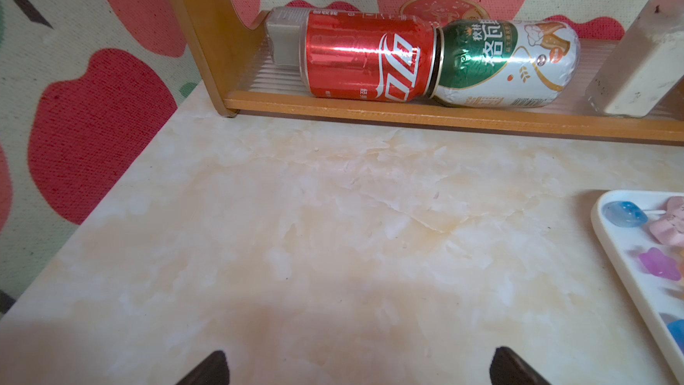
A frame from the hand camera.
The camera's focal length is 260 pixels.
Which is in closer range of the fingertips, the white tray seen at (x=656, y=293) or the jar seen at (x=645, y=61)?
Options: the white tray | the jar
Answer:
the white tray
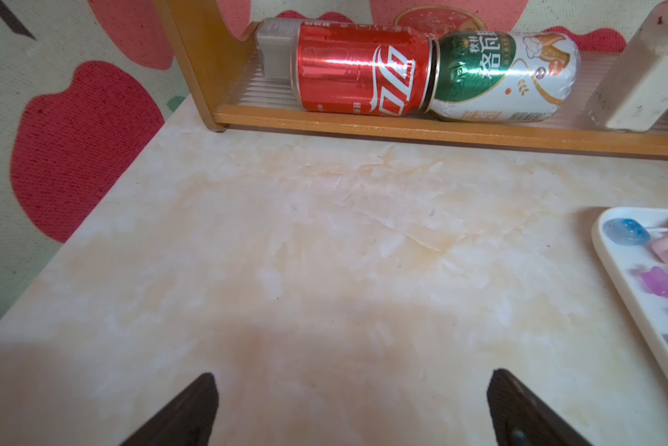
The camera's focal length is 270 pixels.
Which is in closer range of the fingertips, the jar seen at (x=645, y=79) or the white tray seen at (x=656, y=312)?
Options: the jar | the white tray
Answer:
the white tray
